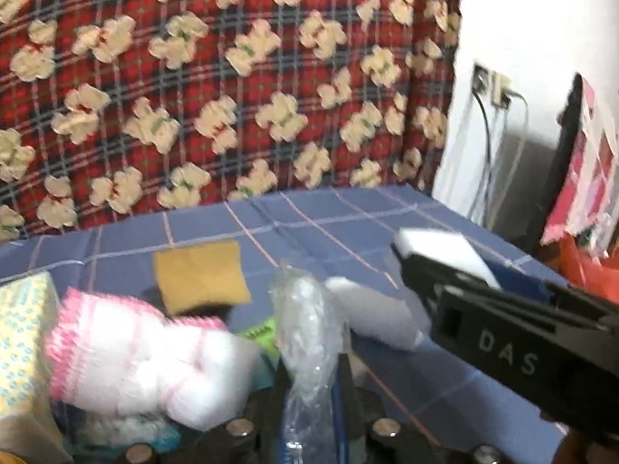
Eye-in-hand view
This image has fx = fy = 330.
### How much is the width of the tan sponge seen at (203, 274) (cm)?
3.9 cm.

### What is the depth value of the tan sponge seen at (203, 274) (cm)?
19.7 cm.

